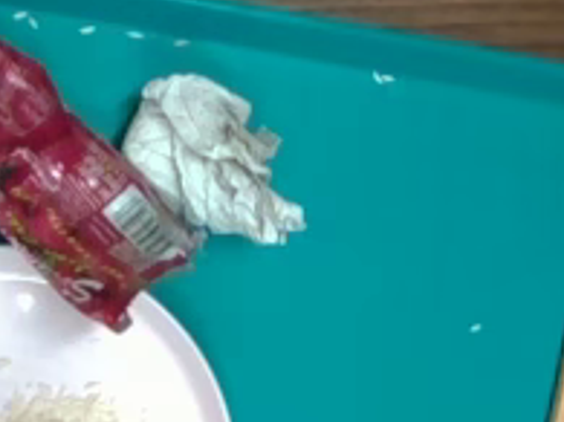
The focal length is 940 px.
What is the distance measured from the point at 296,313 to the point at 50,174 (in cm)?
12.3

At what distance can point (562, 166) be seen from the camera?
1.500 ft

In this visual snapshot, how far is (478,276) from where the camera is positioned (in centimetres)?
44.2

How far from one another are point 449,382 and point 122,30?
0.211 m

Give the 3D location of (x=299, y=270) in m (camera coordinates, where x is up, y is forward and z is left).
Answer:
(-0.025, 0.415, -0.006)

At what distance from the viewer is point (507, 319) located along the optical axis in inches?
17.59

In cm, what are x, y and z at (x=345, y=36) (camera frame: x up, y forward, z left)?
(7.5, 41.4, -2.6)

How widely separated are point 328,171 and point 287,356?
8.2 cm

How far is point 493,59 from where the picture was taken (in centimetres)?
43.3

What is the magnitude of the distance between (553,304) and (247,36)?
0.609 ft

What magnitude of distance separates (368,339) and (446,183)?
0.078m

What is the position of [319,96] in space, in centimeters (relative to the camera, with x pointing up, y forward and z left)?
(5.0, 42.0, -1.5)

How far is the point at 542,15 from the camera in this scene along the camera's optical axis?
46.0cm

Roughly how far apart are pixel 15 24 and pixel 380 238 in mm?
183

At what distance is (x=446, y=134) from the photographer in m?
0.439

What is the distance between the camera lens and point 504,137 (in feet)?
1.471

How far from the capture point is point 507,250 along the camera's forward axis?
448 mm

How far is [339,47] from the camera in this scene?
419 millimetres
